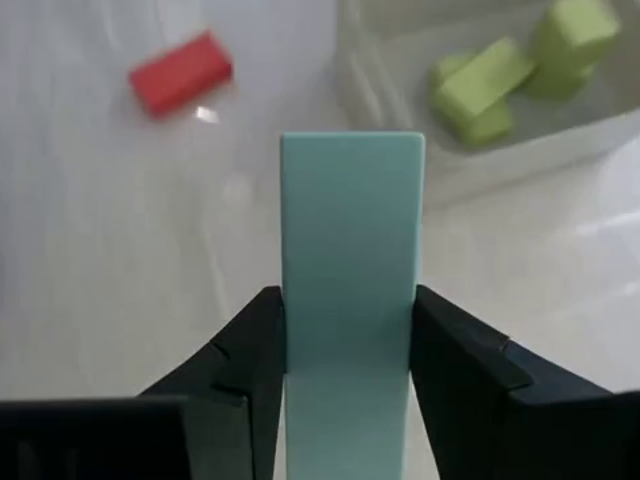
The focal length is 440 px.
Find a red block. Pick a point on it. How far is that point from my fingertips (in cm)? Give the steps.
Where the fingertips would meet: at (354, 309), depth ≈ 10.9 cm
Red block: at (187, 72), depth ≈ 27.1 cm
Ahead = object depth - fingertip depth = 27.1 - 10.9 = 16.2 cm
Right of the fingertips ≈ -8.9 cm
Down from the fingertips ≈ -12.1 cm
Total distance = √(ahead² + right² + down²) = √(16.2² + (-8.9)² + (-12.1)²) = 22.1 cm
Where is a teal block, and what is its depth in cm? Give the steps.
Pixel: (350, 172)
Edge pixels: (285, 305), (411, 305)
Size in pixels = 411 - 285 = 126 px
True size ≈ 2.8 cm
Distance from the camera = focal length · true size / size in pixels = 440 · 2.8 / 126 = 9.8 cm
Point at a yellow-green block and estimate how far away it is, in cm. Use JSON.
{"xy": [578, 31], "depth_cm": 23.6}
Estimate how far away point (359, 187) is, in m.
0.09
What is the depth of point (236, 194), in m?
0.26
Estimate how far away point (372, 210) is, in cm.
9.2
